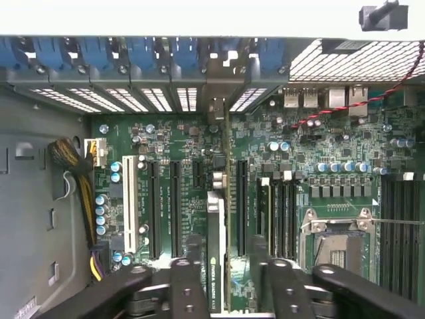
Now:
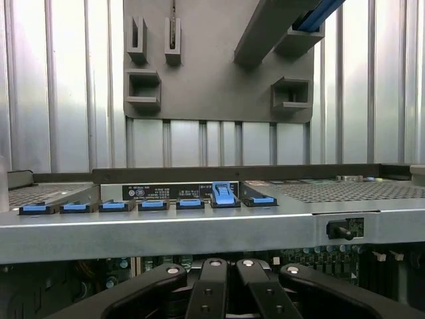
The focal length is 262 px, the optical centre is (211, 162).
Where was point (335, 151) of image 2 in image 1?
hidden
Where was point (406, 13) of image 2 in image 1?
out of view
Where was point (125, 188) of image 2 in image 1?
hidden
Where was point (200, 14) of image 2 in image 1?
out of view
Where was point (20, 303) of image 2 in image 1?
out of view
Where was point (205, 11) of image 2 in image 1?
out of view
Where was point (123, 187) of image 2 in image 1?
hidden
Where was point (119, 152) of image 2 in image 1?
hidden
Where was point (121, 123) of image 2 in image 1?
hidden
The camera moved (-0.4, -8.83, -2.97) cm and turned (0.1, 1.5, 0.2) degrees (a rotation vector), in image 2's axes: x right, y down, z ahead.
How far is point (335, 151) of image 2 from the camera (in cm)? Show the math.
In image 1: hidden, so can't triangulate
Depth ≈ 30.8 cm
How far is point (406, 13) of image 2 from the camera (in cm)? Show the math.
In image 1: out of view, so can't triangulate
Depth ≈ 31.2 cm
